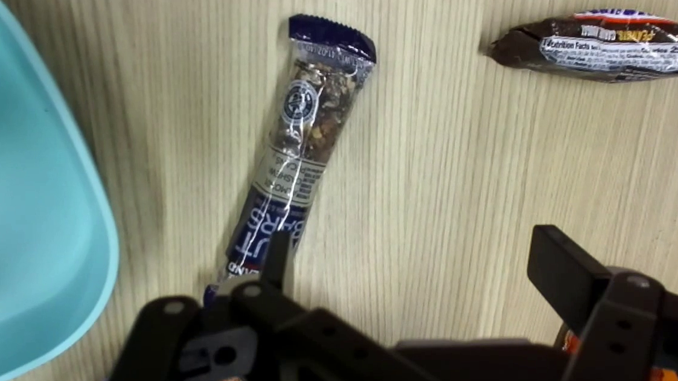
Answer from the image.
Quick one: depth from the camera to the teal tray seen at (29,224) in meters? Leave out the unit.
0.204

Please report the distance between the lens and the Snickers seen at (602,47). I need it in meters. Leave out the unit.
0.241

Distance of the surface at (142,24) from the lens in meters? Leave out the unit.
0.194

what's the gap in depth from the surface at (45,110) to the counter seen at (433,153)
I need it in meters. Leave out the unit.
0.067

